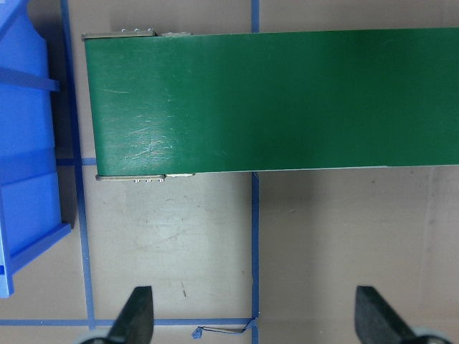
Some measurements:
Input: what's the side-to-side gap from the fingers to the blue bin near (32,226)
a. 24.7 cm right
b. 24.7 cm left
Output: b. 24.7 cm left
Input: Depth of the blue bin near (32,226) from the viewer?
a. 38.9 cm
b. 17.9 cm
Output: a. 38.9 cm
